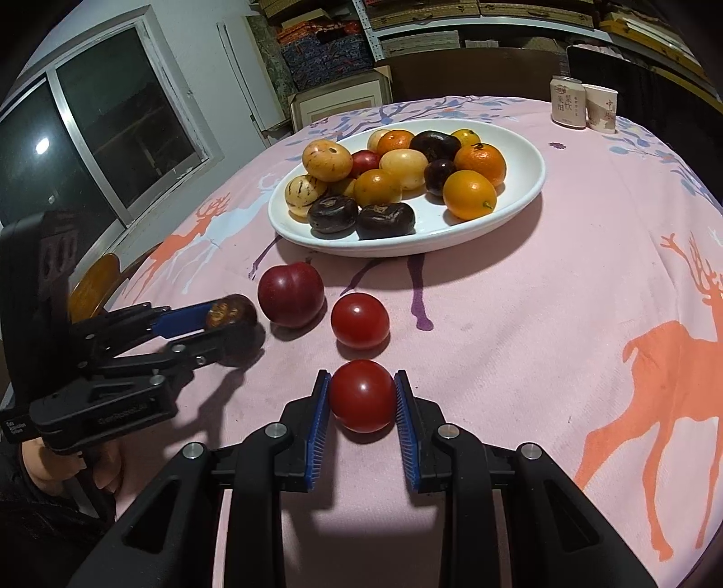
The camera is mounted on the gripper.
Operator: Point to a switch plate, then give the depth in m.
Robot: Not in frame.
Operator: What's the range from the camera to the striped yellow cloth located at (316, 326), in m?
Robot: No striped yellow cloth in view.
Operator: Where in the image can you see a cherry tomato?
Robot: (363, 395)
